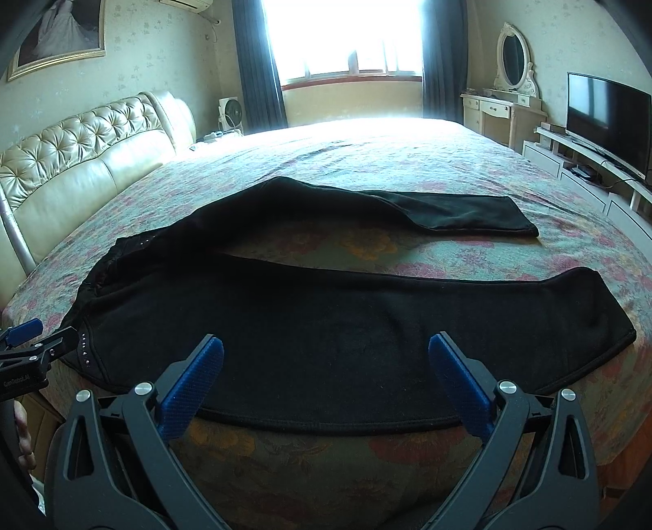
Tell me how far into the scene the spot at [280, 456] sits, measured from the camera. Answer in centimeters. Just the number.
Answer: 14.4
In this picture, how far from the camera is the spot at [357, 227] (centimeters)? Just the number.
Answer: 38.0
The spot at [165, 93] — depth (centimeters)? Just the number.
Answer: 128.3
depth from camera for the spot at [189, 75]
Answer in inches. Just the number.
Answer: 70.1
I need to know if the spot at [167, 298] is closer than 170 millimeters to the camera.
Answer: No
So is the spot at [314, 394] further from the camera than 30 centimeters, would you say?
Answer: No
